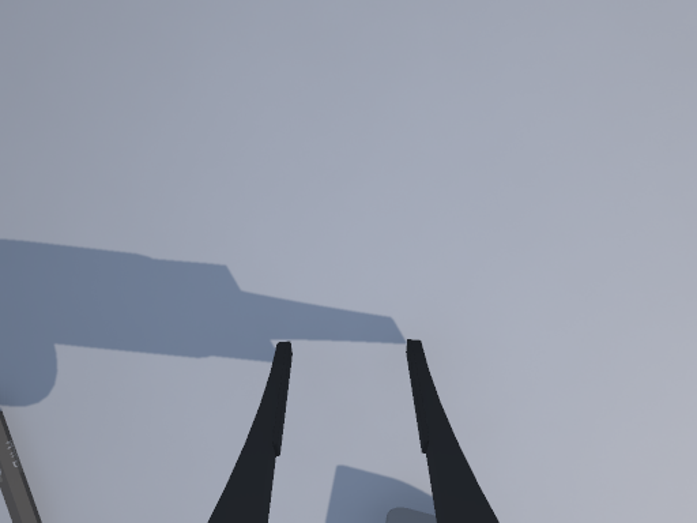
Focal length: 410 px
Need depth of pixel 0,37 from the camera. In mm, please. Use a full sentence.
Seen from the camera, pixel 0,37 lies at a depth of 160 millimeters.
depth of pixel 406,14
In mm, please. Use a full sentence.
Along the camera's viewing axis, pixel 406,14 is 142 millimeters out.
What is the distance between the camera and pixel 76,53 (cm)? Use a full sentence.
The camera sees pixel 76,53 at a depth of 16 centimeters.
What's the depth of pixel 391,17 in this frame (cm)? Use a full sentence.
Along the camera's viewing axis, pixel 391,17 is 14 centimeters out.
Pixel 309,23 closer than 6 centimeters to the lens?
no
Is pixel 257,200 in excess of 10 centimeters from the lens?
yes
